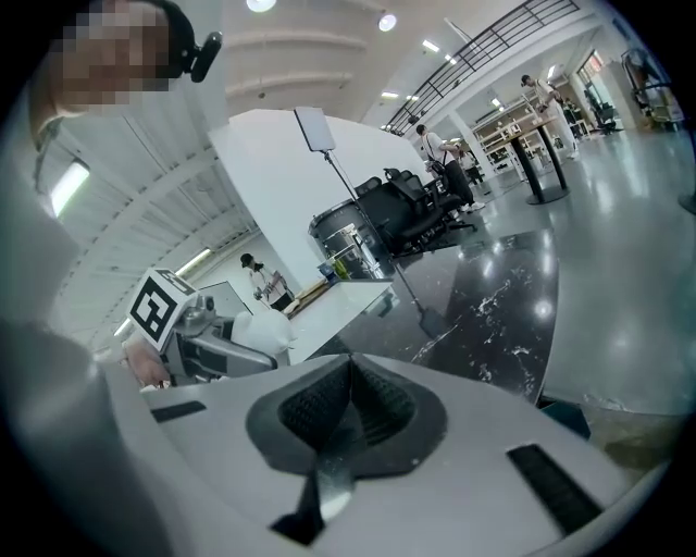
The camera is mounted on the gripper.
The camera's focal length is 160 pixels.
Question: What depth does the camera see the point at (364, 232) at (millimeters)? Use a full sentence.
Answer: The distance between the lens and the point at (364, 232) is 1694 mm.

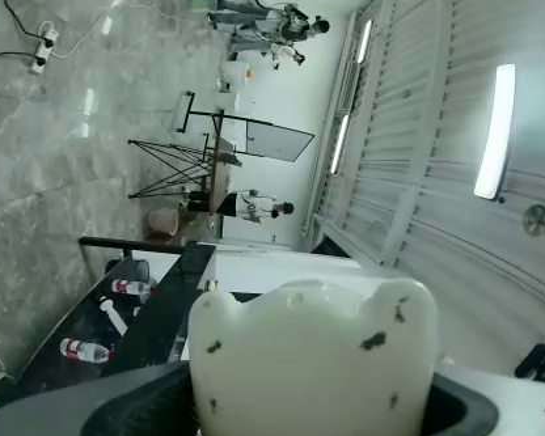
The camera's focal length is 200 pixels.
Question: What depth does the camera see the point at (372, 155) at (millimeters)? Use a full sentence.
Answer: The distance between the lens and the point at (372, 155) is 3349 mm.

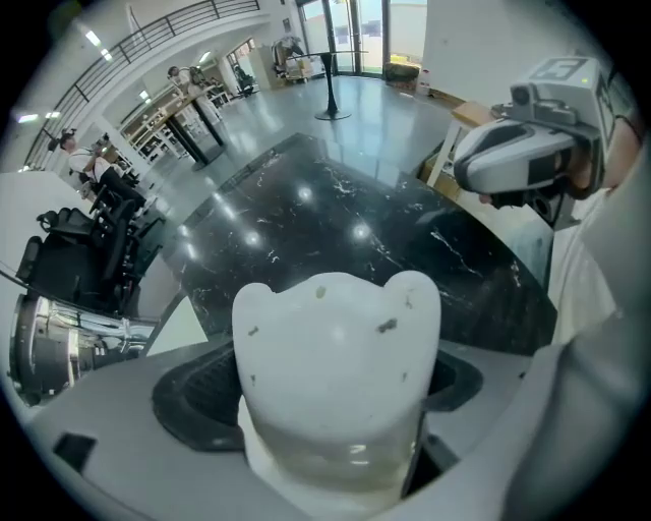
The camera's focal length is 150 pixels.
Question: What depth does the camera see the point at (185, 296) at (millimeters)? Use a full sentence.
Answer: The distance between the lens and the point at (185, 296) is 145 mm.

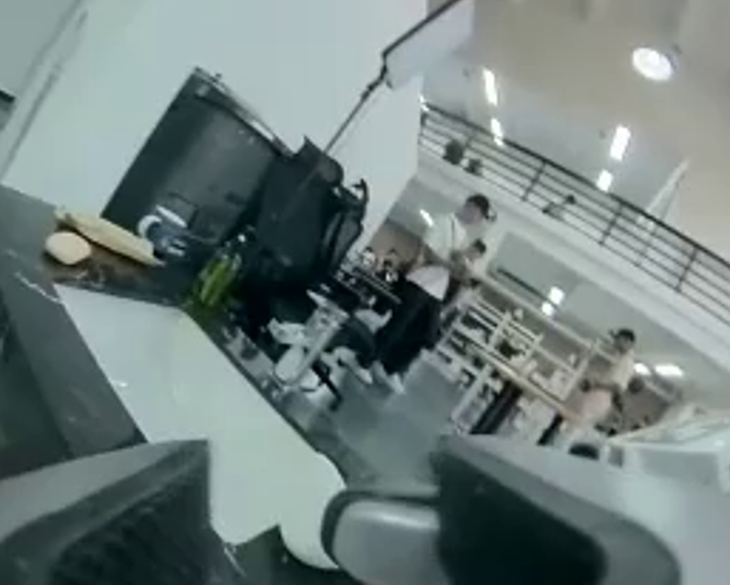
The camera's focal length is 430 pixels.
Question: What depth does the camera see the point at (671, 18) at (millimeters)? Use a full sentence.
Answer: The distance between the lens and the point at (671, 18) is 3782 mm.

